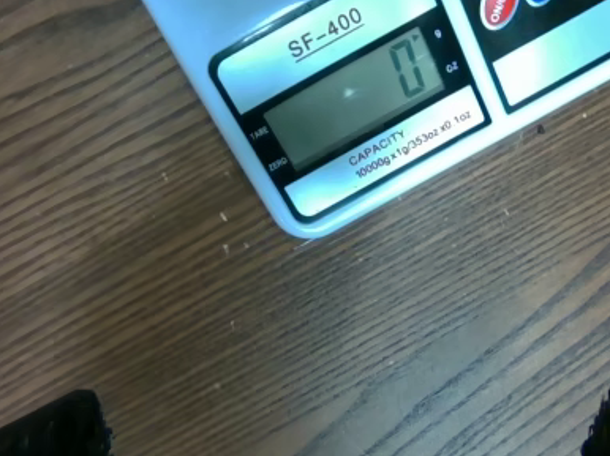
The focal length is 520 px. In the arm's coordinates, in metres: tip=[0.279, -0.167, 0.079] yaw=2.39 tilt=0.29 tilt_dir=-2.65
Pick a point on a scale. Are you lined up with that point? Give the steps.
Scale: at (373, 62)
Where the gripper would land: (332, 289)
Offset right in the picture ≈ 0.012 m
Offset up in the picture ≈ 0.074 m
Picture right, in the arm's axes = (cos(yaw), sin(yaw)) = (cos(2.39), sin(2.39)) = (-0.731, 0.683)
Picture up, in the arm's axes = (-sin(yaw), cos(yaw)) = (-0.683, -0.731)
Move = offset right · picture right + offset up · picture up = 0.012 · (-0.731, 0.683) + 0.074 · (-0.683, -0.731) = (-0.059, -0.046) m
Goal = tip + move = (0.279, -0.167) + (-0.059, -0.046) = (0.220, -0.213) m
Length of the move = √((-0.059)² + (-0.046)²) = 0.075 m
Lined up (within 0.02 m)? 0.075 ≥ 0.02, so no
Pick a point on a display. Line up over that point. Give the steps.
Display: at (351, 101)
Where the gripper would land: (332, 289)
Offset right in the picture ≈ 0.006 m
Offset up in the picture ≈ 0.063 m
Picture right, in the arm's axes = (cos(yaw), sin(yaw)) = (cos(2.39), sin(2.39)) = (-0.731, 0.683)
Picture up, in the arm's axes = (-sin(yaw), cos(yaw)) = (-0.683, -0.731)
Move = offset right · picture right + offset up · picture up = 0.006 · (-0.731, 0.683) + 0.063 · (-0.683, -0.731) = (-0.047, -0.042) m
Goal = tip + move = (0.279, -0.167) + (-0.047, -0.042) = (0.232, -0.209) m
Length of the move = √((-0.047)² + (-0.042)²) = 0.063 m
Lined up already (within 0.02 m)? 0.063 ≥ 0.02, so no
